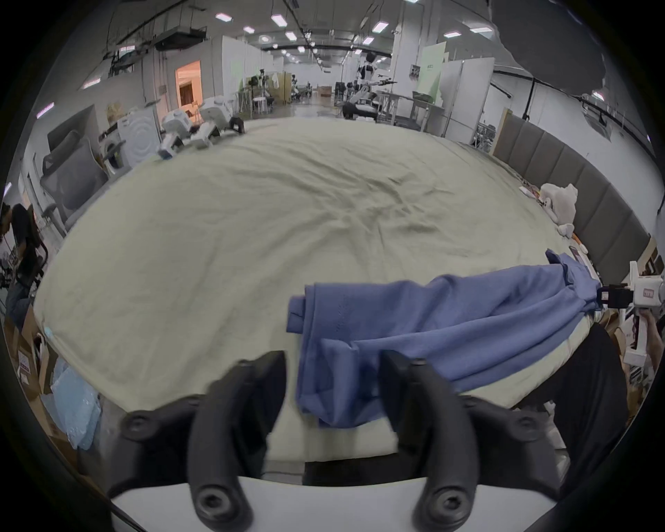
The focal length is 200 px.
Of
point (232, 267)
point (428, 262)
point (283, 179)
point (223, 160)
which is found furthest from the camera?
point (223, 160)

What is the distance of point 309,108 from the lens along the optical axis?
4212mm

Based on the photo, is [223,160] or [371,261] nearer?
[371,261]

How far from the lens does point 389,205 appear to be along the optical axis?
0.275 meters

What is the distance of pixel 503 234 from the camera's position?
0.274 metres

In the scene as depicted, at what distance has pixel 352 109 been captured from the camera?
117.00 inches

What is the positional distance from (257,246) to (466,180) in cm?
53.5

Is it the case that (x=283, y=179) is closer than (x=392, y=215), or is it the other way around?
(x=392, y=215)

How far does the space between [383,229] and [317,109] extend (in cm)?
573.9

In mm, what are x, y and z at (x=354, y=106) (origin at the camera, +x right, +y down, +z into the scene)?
(418, -3043, 2923)

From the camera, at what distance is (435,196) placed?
0.318 metres

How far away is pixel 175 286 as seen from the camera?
0.166 m

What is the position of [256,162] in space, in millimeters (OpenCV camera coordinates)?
(-163, -223, 363)

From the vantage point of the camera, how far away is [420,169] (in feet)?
1.321

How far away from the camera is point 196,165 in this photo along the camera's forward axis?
37.5 centimetres

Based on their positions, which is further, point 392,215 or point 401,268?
point 392,215

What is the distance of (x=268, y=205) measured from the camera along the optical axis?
0.256 metres

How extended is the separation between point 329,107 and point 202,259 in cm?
610.1

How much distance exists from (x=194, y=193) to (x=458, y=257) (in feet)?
1.431

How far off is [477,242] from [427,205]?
3.99 inches

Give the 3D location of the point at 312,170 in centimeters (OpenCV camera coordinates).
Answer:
(-3.9, -18.0, 33.8)

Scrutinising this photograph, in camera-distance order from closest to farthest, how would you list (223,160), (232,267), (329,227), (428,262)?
(232,267) < (428,262) < (329,227) < (223,160)

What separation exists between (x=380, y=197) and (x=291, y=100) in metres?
7.420
